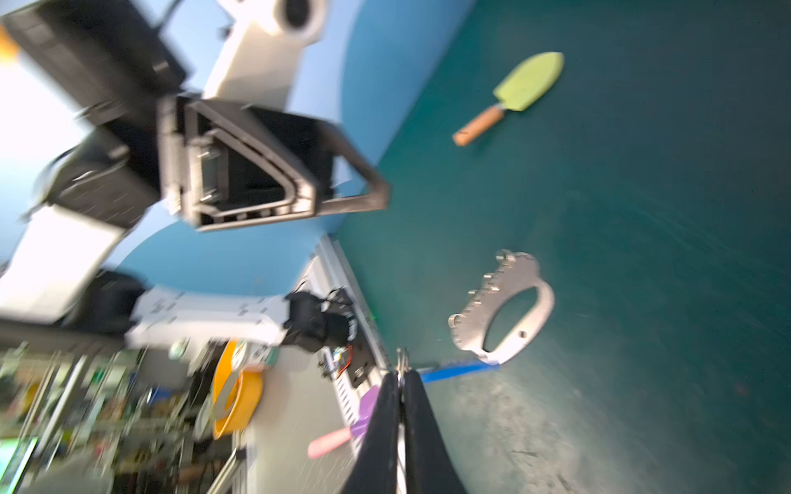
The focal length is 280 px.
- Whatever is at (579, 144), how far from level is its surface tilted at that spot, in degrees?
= 0
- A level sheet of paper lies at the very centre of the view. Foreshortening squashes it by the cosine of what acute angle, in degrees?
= 50
